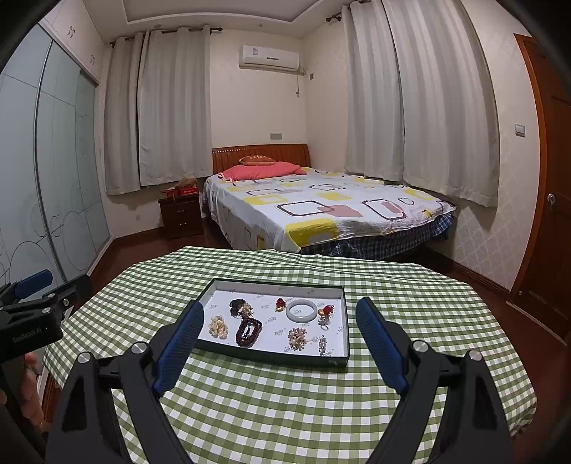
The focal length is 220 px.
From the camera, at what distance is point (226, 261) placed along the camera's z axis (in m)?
0.699

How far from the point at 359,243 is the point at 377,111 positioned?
1.520 metres

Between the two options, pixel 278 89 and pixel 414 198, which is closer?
pixel 414 198

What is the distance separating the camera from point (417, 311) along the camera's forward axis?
425 mm

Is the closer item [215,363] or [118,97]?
[215,363]

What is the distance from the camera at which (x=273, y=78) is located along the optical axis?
2394 millimetres

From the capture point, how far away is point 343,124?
7.218 feet

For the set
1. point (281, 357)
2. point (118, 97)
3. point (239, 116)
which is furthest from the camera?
point (239, 116)

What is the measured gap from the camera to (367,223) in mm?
926

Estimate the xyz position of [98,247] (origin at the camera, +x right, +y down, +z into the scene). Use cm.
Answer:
(-188.1, 2.4, 172.1)

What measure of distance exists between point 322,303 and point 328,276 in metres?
0.109

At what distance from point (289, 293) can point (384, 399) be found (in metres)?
0.331

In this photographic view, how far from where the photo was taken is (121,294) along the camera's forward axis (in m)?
0.526

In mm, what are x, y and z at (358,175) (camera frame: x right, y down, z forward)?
(856, -740, 2156)

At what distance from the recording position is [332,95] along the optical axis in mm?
2187

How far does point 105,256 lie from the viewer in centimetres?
177.9

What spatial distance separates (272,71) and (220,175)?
5.608ft
